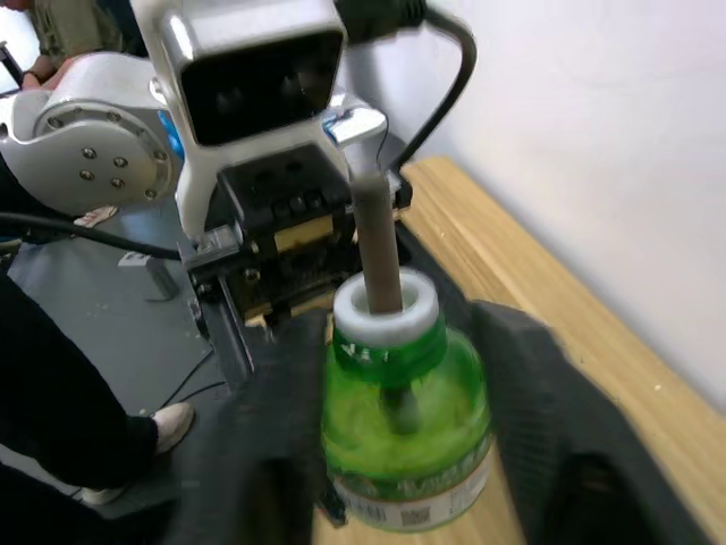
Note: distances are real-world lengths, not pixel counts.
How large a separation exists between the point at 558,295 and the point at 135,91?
0.320m

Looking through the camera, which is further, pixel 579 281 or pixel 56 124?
pixel 579 281

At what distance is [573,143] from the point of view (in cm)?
33.8

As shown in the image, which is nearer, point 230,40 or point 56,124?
point 230,40

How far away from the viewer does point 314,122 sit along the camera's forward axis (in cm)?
15.0

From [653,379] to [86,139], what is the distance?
0.345 metres

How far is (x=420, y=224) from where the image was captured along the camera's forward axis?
1.533 ft

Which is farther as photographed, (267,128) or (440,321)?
(267,128)

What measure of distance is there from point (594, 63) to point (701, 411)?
0.229 m

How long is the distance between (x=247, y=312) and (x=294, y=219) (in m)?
0.039

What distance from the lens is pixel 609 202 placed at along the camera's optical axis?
12.56 inches

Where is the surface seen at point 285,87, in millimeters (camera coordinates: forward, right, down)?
(123, -21, -51)

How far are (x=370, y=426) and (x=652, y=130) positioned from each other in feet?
0.885

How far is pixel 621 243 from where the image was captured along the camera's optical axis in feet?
1.051

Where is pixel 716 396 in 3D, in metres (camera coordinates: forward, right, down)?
(0.276, 0.224, 0.078)

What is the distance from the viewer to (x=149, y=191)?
212mm

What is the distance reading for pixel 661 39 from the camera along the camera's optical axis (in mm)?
235

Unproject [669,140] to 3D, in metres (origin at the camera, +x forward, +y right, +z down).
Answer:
(0.250, 0.177, -0.076)

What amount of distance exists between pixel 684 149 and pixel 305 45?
0.234 meters

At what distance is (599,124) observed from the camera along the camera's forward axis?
0.991ft

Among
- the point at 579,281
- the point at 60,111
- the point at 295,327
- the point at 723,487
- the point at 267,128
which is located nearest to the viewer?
the point at 295,327

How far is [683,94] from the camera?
232mm

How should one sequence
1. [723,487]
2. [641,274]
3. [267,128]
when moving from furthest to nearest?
[641,274]
[723,487]
[267,128]
